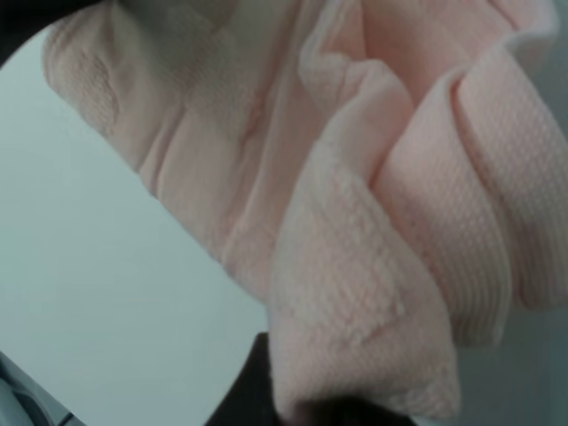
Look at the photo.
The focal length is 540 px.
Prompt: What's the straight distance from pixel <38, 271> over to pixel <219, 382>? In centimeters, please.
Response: 11.9 cm

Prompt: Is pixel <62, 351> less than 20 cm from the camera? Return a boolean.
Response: false

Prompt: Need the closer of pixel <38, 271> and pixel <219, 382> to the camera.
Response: pixel <219, 382>

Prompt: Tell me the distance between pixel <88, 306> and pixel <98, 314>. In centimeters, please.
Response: 0.7 cm

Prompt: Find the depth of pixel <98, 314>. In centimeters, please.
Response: 27.7 cm

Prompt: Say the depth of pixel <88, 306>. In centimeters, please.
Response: 27.9 cm

